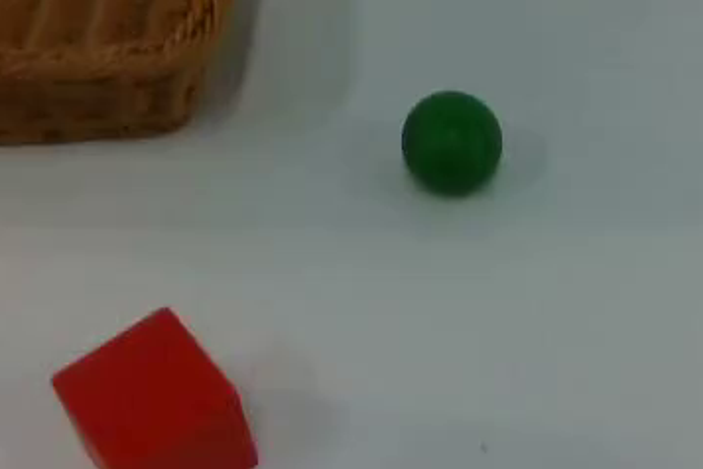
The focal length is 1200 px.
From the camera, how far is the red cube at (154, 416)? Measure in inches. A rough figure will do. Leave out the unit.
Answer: 16
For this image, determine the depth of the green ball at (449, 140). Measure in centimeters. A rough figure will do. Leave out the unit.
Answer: 50
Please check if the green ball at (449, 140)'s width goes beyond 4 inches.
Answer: No.
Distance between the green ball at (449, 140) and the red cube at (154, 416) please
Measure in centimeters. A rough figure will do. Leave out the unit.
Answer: 17
